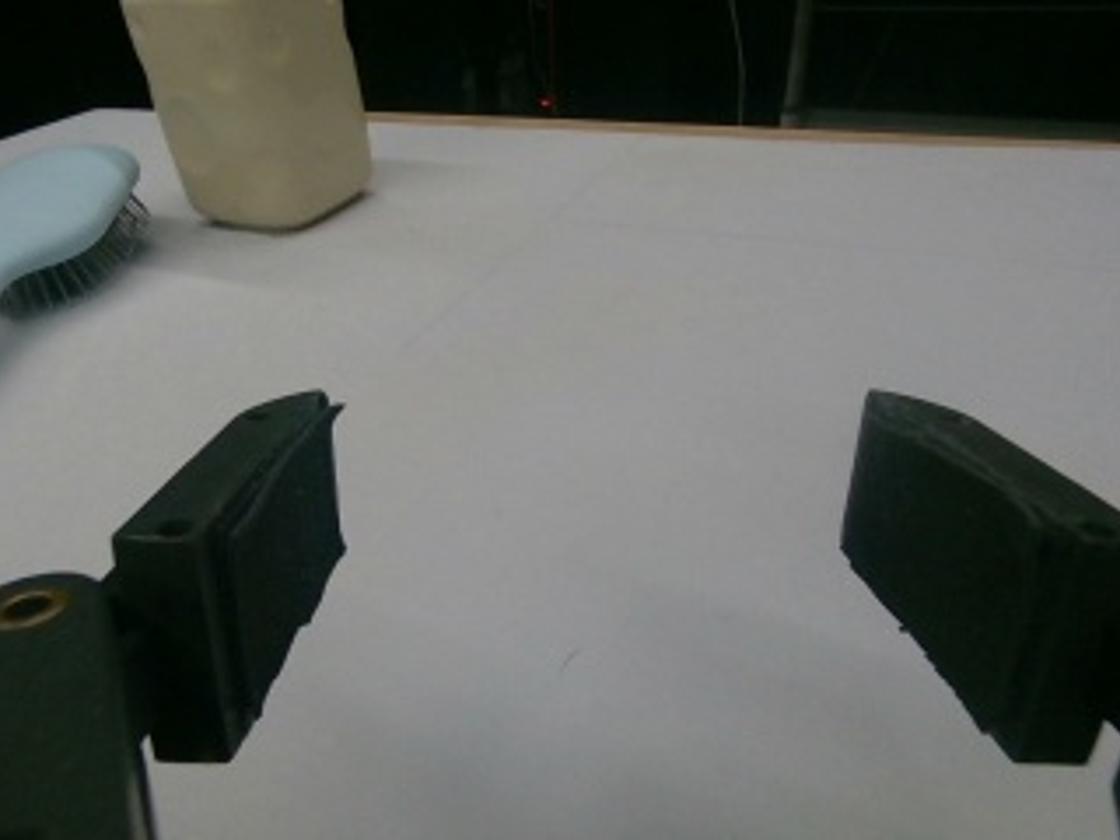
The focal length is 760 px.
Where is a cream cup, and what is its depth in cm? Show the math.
Position in the image: (253, 106)
Edges: (162, 126), (357, 82)
Span in the image = sqrt((357 - 162)^2 + (126 - 82)^2) = 200 px
True span ≈ 9.6 cm
Distance = focal length * true span / span in the image = 760 * 9.6 / 200 = 36.5 cm
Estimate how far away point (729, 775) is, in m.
0.14
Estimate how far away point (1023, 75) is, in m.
1.45
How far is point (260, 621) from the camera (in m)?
0.07
